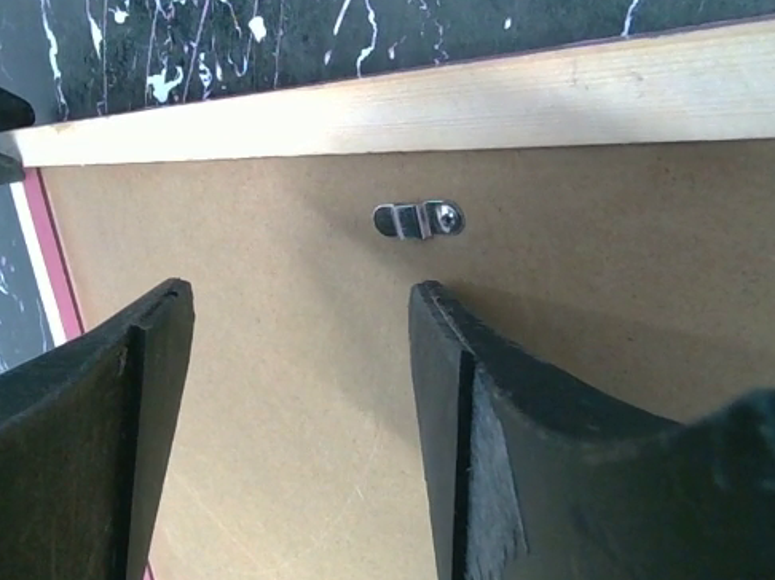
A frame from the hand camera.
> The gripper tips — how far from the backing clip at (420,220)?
around 1.2 in
